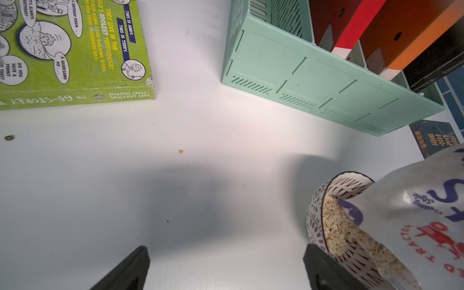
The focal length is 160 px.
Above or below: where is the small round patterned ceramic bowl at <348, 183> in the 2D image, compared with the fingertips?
The small round patterned ceramic bowl at <348, 183> appears above the fingertips in the 2D image.
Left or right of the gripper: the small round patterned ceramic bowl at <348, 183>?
Right.
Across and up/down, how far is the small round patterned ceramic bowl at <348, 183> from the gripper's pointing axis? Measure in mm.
The alignment correction needed for the small round patterned ceramic bowl at <348, 183> in the gripper's own frame is 152 mm to the right and 33 mm down.
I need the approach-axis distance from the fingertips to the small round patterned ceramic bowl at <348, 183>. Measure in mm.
The small round patterned ceramic bowl at <348, 183>: 103 mm.
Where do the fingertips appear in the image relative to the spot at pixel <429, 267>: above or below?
The fingertips appear above the spot at pixel <429, 267> in the image.
